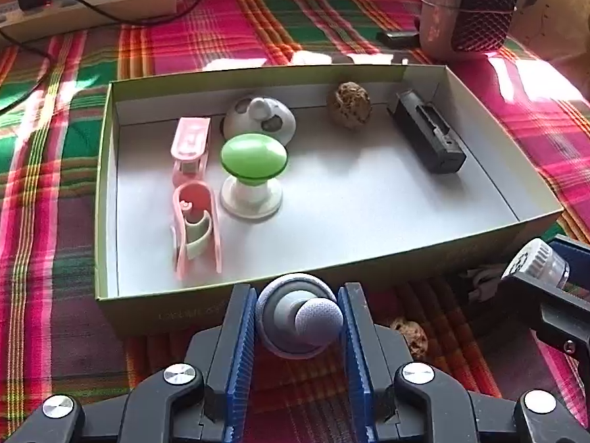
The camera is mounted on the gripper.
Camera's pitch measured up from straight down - 39°
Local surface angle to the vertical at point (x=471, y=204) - 89°
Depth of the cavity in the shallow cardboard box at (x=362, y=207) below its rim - 3.4cm
